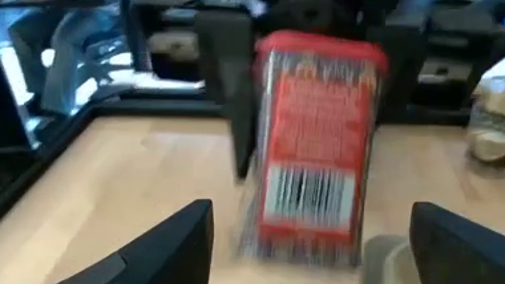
Measured across, the box comes to 4.0cm.
The box appears at a camera distance of 14.9cm.
End to end, the box spans about 7.7cm.
